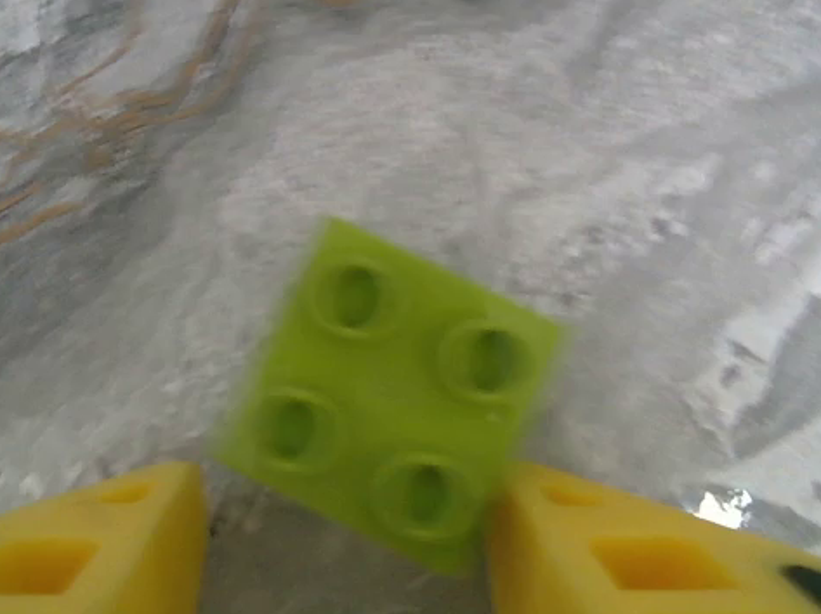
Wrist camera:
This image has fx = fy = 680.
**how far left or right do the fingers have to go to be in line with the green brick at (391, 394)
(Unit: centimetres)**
0.5 cm right

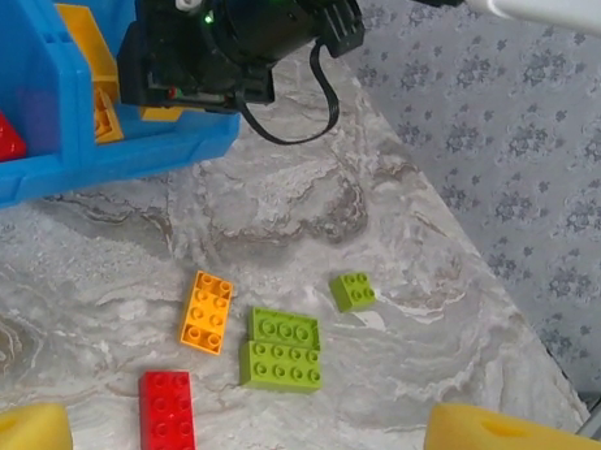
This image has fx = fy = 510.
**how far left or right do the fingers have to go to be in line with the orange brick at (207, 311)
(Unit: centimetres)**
3.0 cm left

